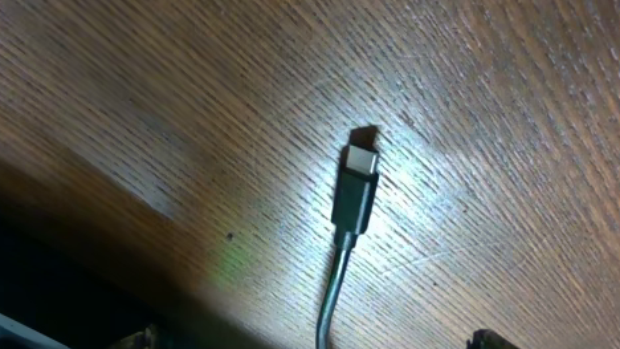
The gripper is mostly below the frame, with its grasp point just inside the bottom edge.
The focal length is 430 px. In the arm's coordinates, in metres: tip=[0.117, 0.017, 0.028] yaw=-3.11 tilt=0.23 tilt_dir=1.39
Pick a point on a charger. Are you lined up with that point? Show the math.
Charger: at (357, 191)
Going straight down, the gripper lands at: (325, 218)
Error right in the image ≈ 0.008 m
Error up in the image ≈ 0.015 m
Image right, in the arm's axes = (cos(yaw), sin(yaw)) = (cos(-3.11), sin(-3.11)) = (-1.000, -0.032)
Image up, in the arm's axes = (-sin(yaw), cos(yaw)) = (0.032, -1.000)
Move = error right × image right + error up × image up = 0.008 × (-1.000, -0.032) + 0.015 × (0.032, -1.000) = (-0.008, -0.015) m
Target = tip + move = (0.117, 0.017) + (-0.008, -0.015) = (0.109, 0.002) m
Length of the move = √((-0.008)² + (-0.015)²) = 0.017 m
Lined up (within 0.02 m)? 0.017 < 0.02, so yes
